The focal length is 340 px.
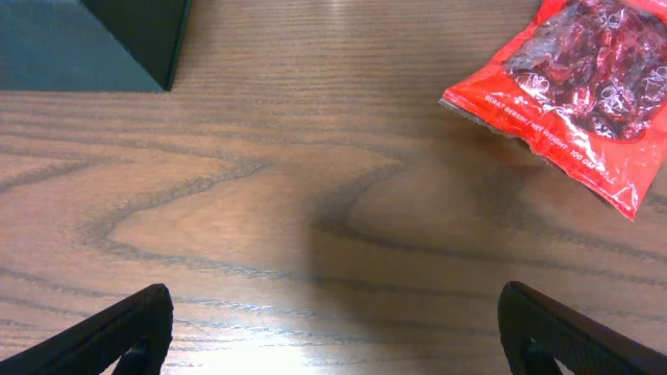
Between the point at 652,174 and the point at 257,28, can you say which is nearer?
the point at 652,174

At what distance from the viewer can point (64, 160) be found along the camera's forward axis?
214mm

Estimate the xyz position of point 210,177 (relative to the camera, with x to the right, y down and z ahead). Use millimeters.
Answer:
(-73, -5, 204)

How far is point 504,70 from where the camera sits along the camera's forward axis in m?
0.179

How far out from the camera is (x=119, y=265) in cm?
19.1

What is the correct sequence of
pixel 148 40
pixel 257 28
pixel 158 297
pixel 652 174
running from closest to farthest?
pixel 158 297
pixel 652 174
pixel 148 40
pixel 257 28

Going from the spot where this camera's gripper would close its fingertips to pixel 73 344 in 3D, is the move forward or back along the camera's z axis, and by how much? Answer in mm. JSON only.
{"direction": "back", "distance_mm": 30}

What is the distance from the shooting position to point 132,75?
20.1cm

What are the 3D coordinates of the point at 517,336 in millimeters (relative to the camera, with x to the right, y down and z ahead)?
(47, 38, 84)

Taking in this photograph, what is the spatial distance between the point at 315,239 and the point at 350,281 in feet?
0.099

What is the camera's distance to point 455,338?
16.9cm

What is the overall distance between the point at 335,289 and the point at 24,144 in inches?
8.75

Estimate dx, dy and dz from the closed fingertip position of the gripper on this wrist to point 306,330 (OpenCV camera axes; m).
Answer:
(-0.012, 0.040, 0.080)

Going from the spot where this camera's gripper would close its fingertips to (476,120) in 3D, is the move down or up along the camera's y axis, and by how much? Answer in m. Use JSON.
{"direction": "up", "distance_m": 0.071}

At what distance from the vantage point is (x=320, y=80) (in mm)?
219

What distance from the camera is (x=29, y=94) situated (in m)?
0.230

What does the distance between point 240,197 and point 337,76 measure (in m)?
0.099

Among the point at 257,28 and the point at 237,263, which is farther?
the point at 257,28

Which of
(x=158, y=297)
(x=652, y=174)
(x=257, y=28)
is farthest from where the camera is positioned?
(x=257, y=28)

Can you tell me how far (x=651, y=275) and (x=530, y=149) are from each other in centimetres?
8.7

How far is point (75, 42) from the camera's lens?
17.3 cm

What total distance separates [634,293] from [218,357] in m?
0.215

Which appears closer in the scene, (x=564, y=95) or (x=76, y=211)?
(x=564, y=95)

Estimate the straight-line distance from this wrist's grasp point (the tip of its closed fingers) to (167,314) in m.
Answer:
0.046

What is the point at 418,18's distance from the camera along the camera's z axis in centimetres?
22.8

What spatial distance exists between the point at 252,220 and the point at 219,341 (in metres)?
0.066

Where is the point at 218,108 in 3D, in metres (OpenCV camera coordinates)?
(-0.072, -0.050, 0.218)
